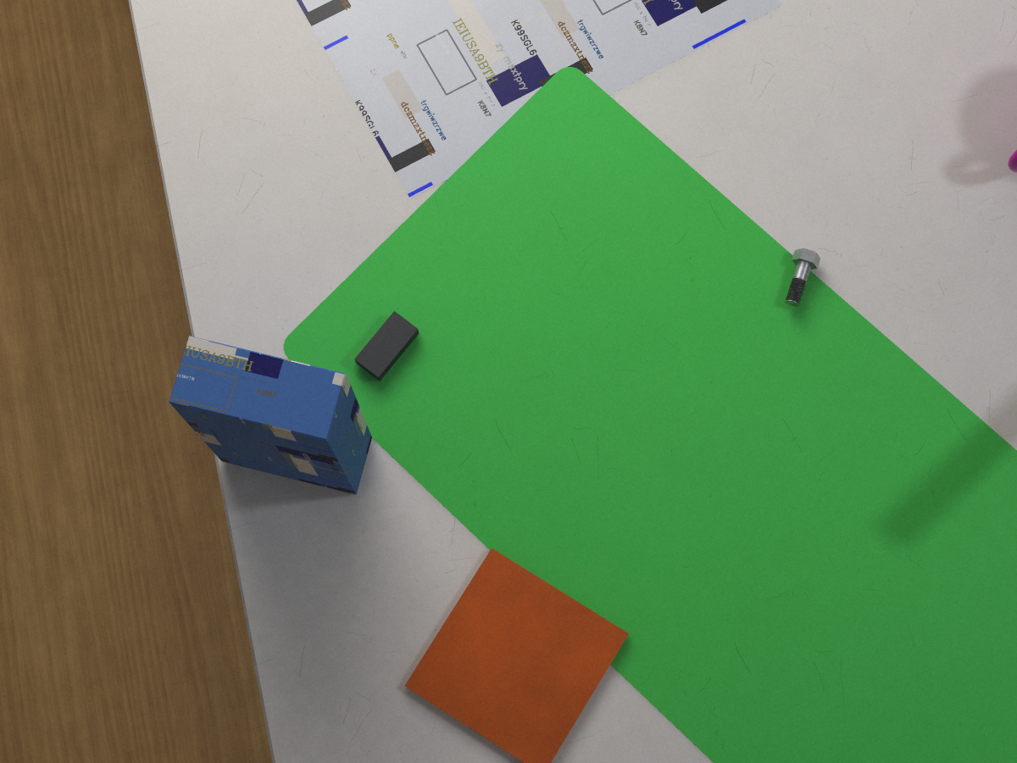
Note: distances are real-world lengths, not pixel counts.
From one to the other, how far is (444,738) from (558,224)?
1.148 ft

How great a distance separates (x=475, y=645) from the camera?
1.039 m

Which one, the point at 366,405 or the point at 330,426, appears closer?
the point at 330,426

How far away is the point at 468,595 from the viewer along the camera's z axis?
3.435 feet

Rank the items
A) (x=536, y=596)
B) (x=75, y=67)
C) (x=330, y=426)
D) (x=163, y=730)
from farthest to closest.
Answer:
(x=75, y=67), (x=163, y=730), (x=536, y=596), (x=330, y=426)

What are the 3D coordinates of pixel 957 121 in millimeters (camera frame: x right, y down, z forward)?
(310, -179, 1131)

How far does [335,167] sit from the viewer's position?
1.125m

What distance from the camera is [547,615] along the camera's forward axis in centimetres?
104.4

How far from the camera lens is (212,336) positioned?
1.096m

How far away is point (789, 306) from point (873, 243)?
0.074m

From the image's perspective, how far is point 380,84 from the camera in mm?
1139

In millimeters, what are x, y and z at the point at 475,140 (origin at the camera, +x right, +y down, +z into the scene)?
(-23, -166, 1129)

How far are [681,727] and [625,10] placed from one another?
19.47 inches

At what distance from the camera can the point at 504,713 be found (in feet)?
3.376

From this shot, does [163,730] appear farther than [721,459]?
Yes

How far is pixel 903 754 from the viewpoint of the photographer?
1.027 m

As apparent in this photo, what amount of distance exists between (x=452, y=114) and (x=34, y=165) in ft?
3.173

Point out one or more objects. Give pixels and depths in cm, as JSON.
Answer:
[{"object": "block", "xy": [386, 346], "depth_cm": 108.1}, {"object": "box", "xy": [273, 414], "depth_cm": 90.6}]
